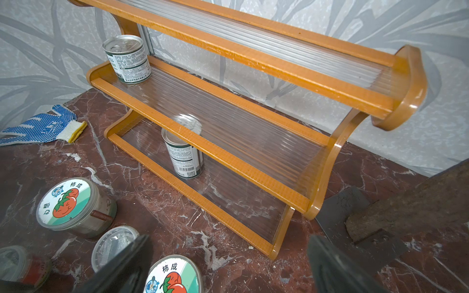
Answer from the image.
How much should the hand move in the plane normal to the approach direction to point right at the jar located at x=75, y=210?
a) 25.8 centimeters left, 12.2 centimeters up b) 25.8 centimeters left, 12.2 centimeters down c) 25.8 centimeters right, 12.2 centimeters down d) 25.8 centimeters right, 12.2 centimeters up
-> b
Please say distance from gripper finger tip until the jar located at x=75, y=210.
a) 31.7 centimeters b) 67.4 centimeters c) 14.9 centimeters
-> a
